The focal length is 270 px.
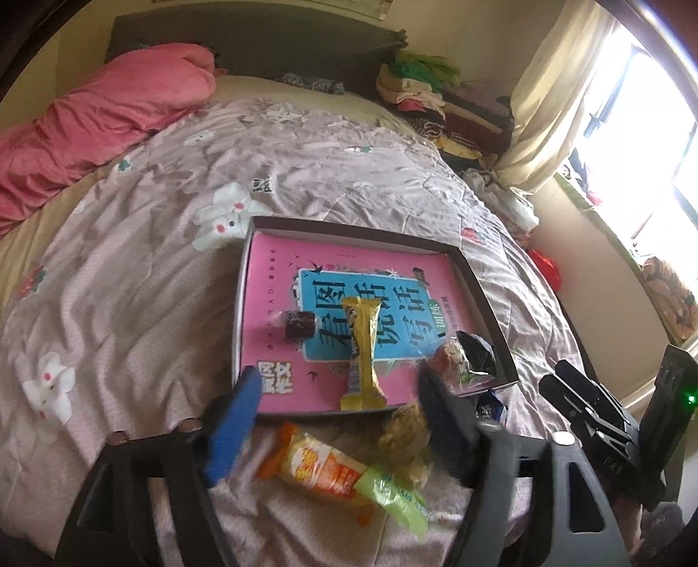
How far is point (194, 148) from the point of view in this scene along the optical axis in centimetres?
44.4

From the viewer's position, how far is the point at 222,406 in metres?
0.080

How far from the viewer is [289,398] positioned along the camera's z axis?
0.212 meters

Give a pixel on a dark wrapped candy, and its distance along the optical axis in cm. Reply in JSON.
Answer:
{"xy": [299, 324], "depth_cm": 23.6}

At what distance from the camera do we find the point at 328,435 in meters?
0.199

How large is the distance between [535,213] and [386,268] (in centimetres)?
175.8

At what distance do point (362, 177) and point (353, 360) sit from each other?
0.442 m

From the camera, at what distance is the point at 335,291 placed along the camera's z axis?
307mm

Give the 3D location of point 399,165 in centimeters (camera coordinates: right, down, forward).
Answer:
(14.1, -33.0, 70.0)

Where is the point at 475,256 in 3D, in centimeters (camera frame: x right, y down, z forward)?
(23.3, -5.1, 46.5)

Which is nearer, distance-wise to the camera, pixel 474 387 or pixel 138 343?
pixel 138 343

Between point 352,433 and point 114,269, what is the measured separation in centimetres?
30.2

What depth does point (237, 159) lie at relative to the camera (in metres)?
0.437

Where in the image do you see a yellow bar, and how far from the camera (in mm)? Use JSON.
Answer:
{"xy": [363, 350], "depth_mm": 233}

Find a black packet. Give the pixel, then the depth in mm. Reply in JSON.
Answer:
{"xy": [478, 352], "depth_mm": 263}

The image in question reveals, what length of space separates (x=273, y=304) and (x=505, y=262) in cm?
46.6

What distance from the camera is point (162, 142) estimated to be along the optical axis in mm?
439

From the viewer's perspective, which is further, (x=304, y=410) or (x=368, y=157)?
(x=368, y=157)

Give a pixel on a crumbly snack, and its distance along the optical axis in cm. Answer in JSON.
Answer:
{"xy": [402, 431], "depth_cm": 18.2}

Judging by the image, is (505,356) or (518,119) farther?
(518,119)

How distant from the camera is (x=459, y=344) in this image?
26.8cm

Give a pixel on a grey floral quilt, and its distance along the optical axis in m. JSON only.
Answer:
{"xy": [126, 306], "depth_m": 0.205}

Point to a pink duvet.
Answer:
(83, 129)
